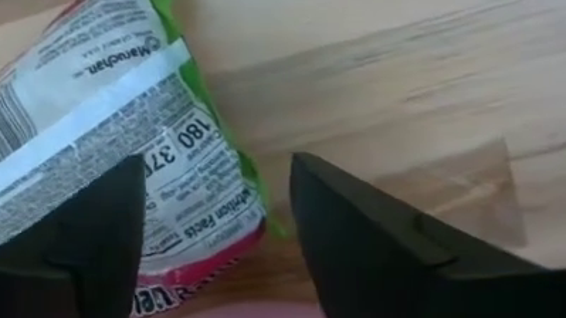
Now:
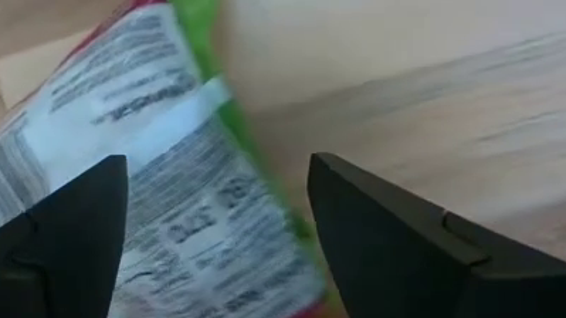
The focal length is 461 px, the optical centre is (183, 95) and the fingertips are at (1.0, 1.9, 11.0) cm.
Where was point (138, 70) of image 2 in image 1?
[111, 32]
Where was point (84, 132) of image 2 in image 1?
[65, 84]
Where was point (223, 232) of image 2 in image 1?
[182, 168]
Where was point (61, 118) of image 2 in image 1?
[46, 73]
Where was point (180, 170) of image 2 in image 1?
[145, 115]
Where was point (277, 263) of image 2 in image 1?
[227, 195]
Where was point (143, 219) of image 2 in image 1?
[115, 156]
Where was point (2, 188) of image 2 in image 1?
out of view
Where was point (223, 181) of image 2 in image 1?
[182, 125]
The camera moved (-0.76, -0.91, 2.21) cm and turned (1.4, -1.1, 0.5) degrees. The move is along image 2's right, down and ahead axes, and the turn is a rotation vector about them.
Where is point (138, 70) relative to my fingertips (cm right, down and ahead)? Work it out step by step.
Same point in image 1: (111, 32)
Lens distortion: small
Corrected for the turn = (111, 32) rotated by (-1.4, 1.1, -0.5) degrees = (120, 44)
Shift in y = 44 − 70 = -26 px
Pixels from centre = 44 − 95 = -51 px
Depth = (focal length × move down − pixels from centre × move ahead) ÷ shift = (461 × (-0.91) − (-51) × 2.21) ÷ (-26) = (-419.51 − (-112.71)) ÷ (-26) = -306.8 ÷ (-26) = 11.8 cm
Right of the camera = (x − centre x) × depth ÷ focal length = (138 − 183) × 11.8 ÷ 461 = -1.2 cm
Down from the camera = (y − centre y) × depth ÷ focal length = (70 − 95) × 11.8 ÷ 461 = -0.6 cm
Offset = (right, down, depth) − fingertips = (-1.2, -0.6, 11.8) − (1.0, 1.9, 11.0) = (-2.2, -2.5, 0.8) cm
Between the fingers? no
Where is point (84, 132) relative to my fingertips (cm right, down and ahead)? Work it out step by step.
Same point in image 1: (65, 84)
Lens distortion: small
Corrected for the turn = (65, 84) rotated by (-1.4, 1.1, -0.5) degrees = (74, 96)
Shift in y = 96 − 132 = -36 px
Pixels from centre = 96 − 95 = 1 px
Depth = (focal length × move down − pixels from centre × move ahead) ÷ shift = (461 × (-0.91) − 1 × 2.21) ÷ (-36) = (-419.51 − 2.21) ÷ (-36) = -421.72 ÷ (-36) = 11.7 cm
Right of the camera = (x − centre x) × depth ÷ focal length = (84 − 183) × 11.7 ÷ 461 = -2.5 cm
Down from the camera = (y − centre y) × depth ÷ focal length = (132 − 95) × 11.7 ÷ 461 = 0.9 cm
Offset = (right, down, depth) − fingertips = (-2.5, 0.9, 11.7) − (1.0, 1.9, 11.0) = (-3.5, -1.0, 0.7) cm
Between the fingers? maybe
